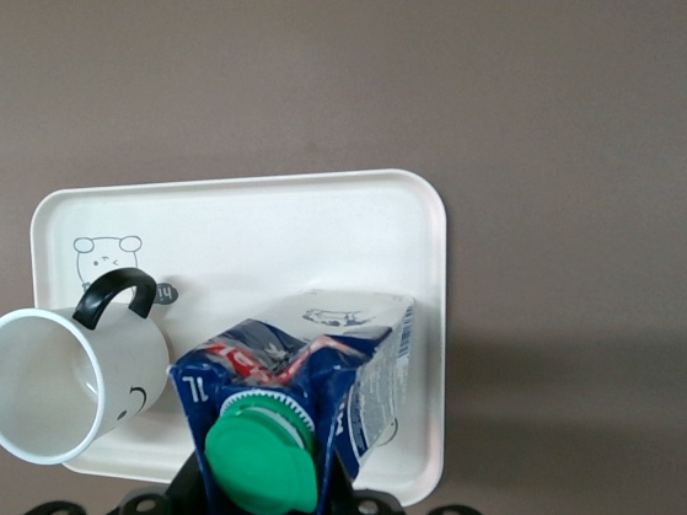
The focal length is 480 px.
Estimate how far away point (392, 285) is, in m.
0.306
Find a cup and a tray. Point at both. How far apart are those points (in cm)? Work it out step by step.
Cup: at (62, 375), depth ≈ 34.8 cm
Tray: at (229, 246), depth ≈ 33.4 cm
Difference in the image plane ≈ 15.6 cm
Depth difference = 34.8 − 33.4 = 1.4 cm
Straight-line distance = √(difference in the image plane² + depth difference²) = √(15.6² + 1.4²) = 15.7 cm
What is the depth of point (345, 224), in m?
0.310
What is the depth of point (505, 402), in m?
0.301
